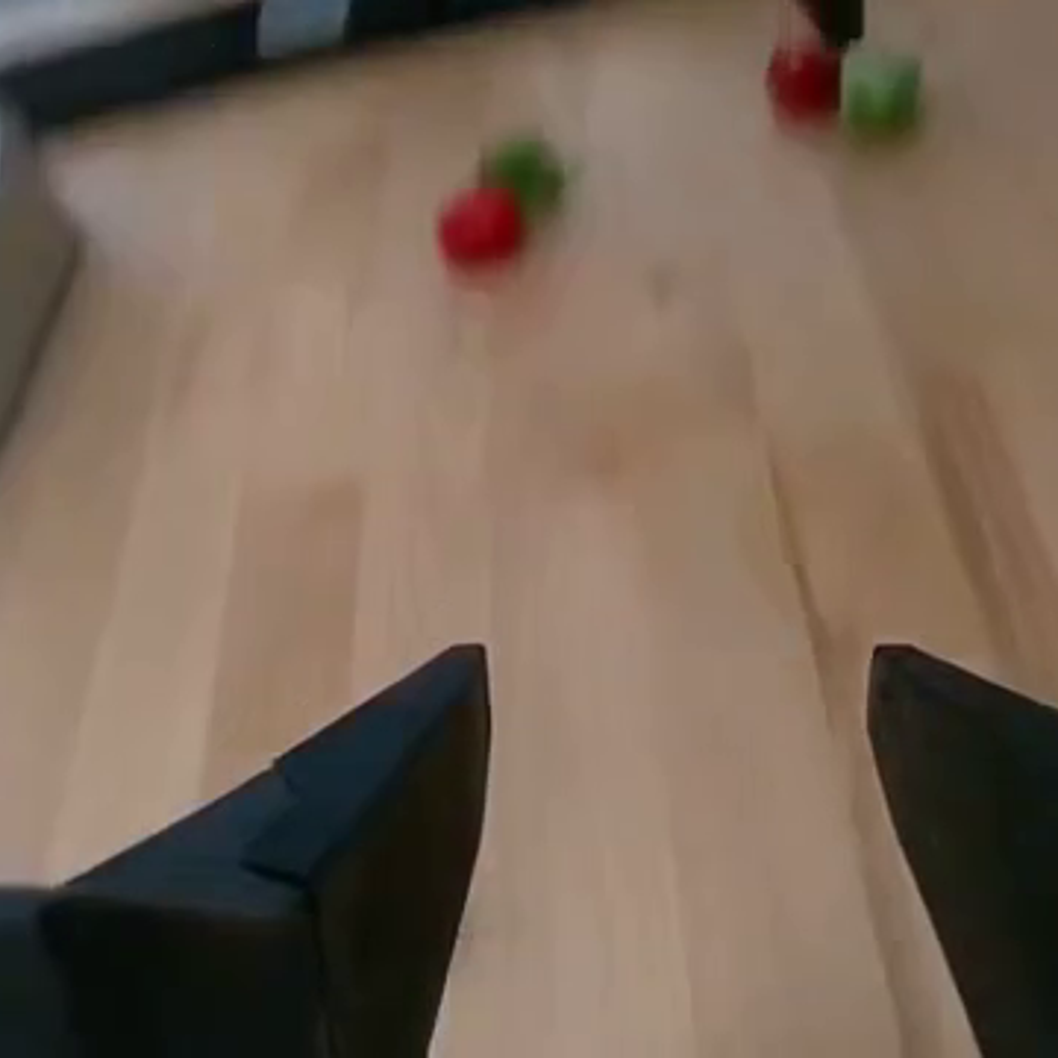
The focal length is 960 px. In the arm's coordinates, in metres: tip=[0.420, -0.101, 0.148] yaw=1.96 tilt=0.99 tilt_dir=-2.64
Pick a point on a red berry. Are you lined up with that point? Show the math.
Red berry: pixel (483, 224)
Spot straight below the gripper: (753, 980)
Offset right in the picture ≈ -0.078 m
Offset up in the picture ≈ 0.276 m
Picture right, in the arm's axes = (cos(yaw), sin(yaw)) = (cos(1.96), sin(1.96)) = (-0.379, 0.925)
Picture up, in the arm's axes = (-sin(yaw), cos(yaw)) = (-0.925, -0.379)
Move = offset right × picture right + offset up × picture up = -0.078 × (-0.379, 0.925) + 0.276 × (-0.925, -0.379) = (-0.226, -0.177) m
New position = tip + move = (0.420, -0.101) + (-0.226, -0.177) = (0.194, -0.278) m
Distance to move = √((-0.226)² + (-0.177)²) = 0.287 m
Lined up (within 0.02 m)? 0.287 ≥ 0.02, so no
